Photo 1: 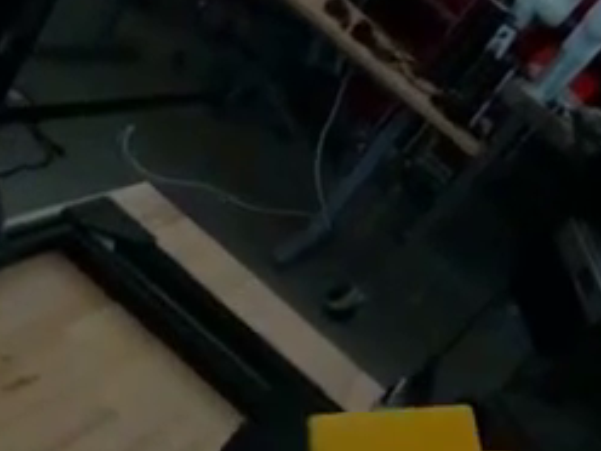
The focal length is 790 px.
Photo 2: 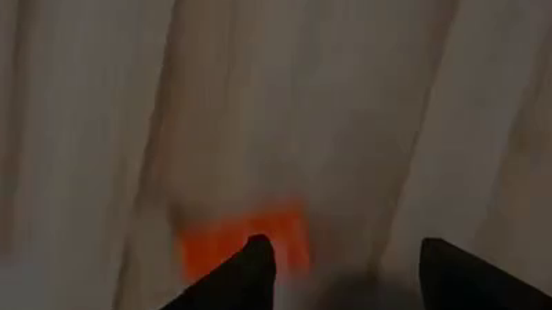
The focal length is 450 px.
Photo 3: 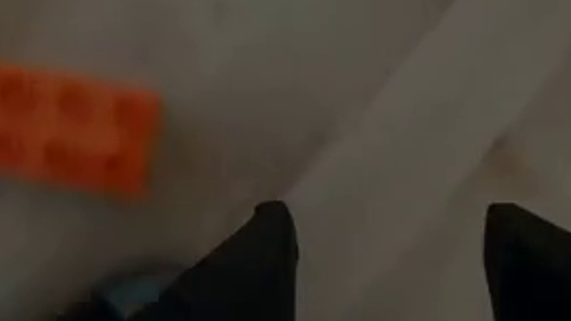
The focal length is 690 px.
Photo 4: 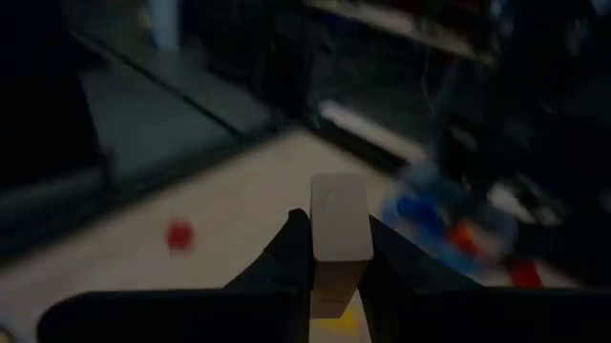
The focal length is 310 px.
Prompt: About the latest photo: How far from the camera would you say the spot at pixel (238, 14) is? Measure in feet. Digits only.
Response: 10

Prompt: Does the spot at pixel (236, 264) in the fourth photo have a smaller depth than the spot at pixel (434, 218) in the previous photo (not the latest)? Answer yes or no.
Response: No.

